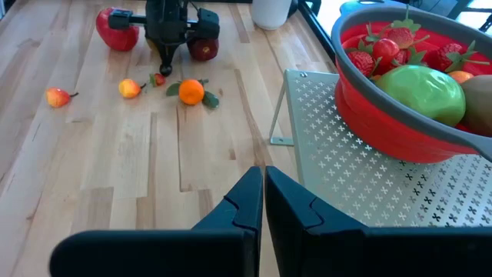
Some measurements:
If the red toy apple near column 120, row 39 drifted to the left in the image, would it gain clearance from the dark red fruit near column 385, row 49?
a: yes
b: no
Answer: a
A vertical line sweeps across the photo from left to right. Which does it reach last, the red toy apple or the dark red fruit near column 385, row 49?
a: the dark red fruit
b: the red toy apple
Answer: a
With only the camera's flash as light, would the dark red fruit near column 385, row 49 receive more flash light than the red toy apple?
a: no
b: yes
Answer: b
